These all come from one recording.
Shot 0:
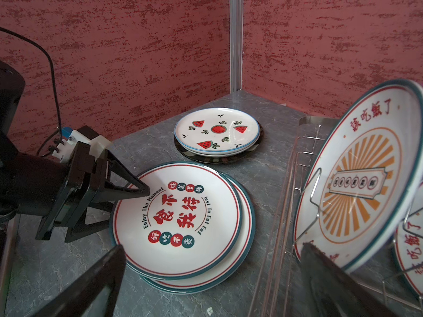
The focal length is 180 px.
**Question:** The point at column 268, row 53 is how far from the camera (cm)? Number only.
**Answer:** 59.0

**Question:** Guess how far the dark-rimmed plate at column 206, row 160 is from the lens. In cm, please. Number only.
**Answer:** 38.0

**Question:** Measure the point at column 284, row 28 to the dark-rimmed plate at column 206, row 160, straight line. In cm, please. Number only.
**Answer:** 44.5

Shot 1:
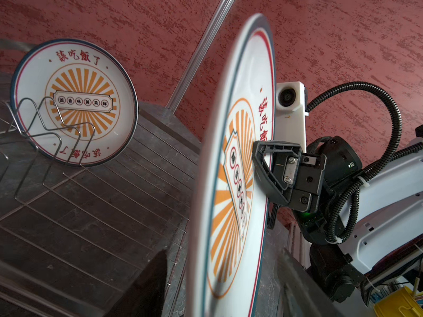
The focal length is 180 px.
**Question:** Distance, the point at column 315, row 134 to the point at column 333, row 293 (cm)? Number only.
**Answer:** 46.9

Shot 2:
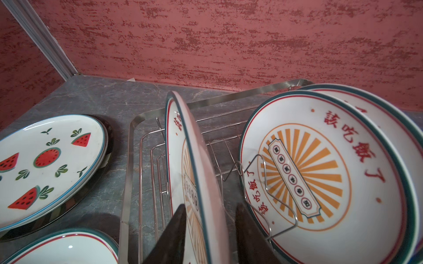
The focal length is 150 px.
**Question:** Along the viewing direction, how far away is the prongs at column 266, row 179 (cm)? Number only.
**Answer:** 21.3

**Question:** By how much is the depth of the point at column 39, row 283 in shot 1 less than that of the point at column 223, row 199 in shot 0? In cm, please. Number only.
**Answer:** 10.0

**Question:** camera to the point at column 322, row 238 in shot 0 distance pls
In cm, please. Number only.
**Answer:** 20.1

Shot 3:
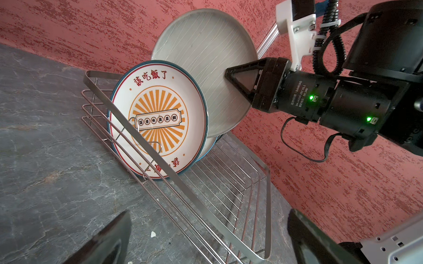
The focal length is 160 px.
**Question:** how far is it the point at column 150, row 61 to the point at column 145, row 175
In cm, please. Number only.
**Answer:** 18.9

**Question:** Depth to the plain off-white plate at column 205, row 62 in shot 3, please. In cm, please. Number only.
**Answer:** 28.6

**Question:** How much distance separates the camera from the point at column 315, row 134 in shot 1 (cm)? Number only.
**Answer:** 62.3

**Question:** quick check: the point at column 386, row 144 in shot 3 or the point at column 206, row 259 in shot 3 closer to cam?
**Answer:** point at column 206, row 259 in shot 3

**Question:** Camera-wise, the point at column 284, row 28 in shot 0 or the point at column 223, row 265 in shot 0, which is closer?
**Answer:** point at column 223, row 265 in shot 0

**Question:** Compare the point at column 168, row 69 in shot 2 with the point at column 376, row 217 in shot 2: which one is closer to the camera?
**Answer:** point at column 376, row 217 in shot 2

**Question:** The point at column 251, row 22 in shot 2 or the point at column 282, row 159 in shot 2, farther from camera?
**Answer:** point at column 251, row 22 in shot 2

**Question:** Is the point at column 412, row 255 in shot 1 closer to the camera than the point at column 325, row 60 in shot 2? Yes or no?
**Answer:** no

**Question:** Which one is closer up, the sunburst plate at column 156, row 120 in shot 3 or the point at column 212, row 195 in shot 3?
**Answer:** sunburst plate at column 156, row 120 in shot 3

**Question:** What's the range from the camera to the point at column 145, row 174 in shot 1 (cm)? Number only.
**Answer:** 41.6

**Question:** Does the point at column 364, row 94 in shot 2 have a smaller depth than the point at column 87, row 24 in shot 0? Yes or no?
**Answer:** yes

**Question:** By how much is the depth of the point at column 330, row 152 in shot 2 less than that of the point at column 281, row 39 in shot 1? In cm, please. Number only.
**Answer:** 50.4

